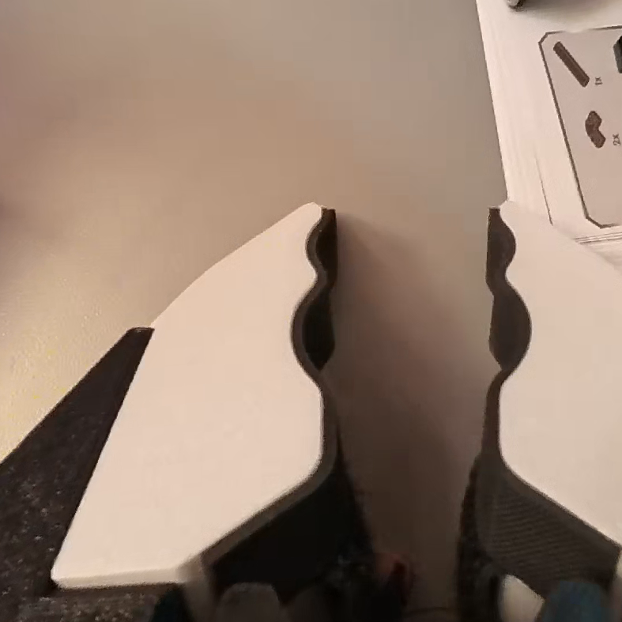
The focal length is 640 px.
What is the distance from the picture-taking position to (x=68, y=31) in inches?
6.25

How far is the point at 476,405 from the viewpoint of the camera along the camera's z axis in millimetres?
137

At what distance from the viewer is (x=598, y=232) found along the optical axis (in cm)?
14.2

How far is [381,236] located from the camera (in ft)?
0.476

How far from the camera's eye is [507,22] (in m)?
0.152

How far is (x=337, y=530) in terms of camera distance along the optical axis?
0.082 meters

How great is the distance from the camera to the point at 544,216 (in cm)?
14.3
